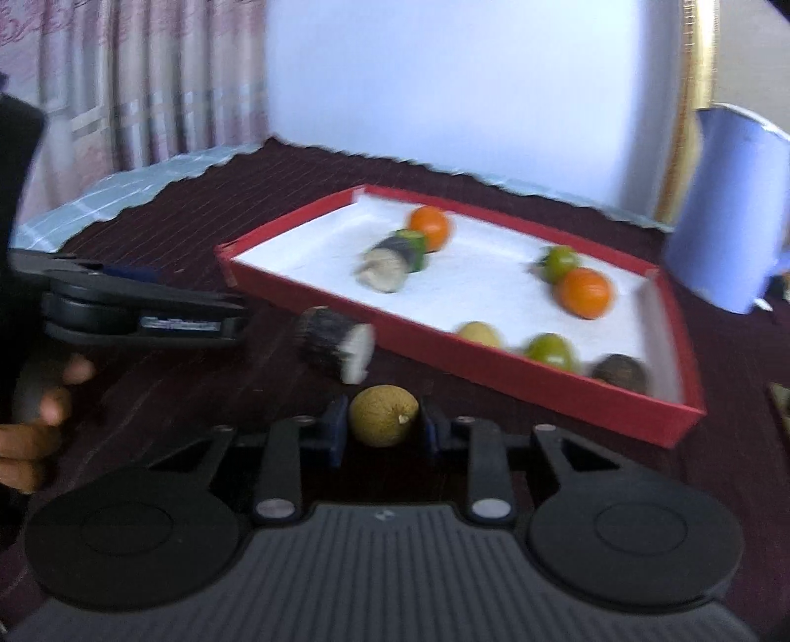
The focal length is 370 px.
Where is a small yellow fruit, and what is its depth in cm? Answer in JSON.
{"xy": [382, 413], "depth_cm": 12.7}
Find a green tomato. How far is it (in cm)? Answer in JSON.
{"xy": [547, 348], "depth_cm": 18.1}
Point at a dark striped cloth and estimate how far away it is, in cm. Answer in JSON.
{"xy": [146, 397], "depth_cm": 17.2}
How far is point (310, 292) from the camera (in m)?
0.216
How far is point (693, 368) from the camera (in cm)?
16.2
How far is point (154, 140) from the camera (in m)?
0.785
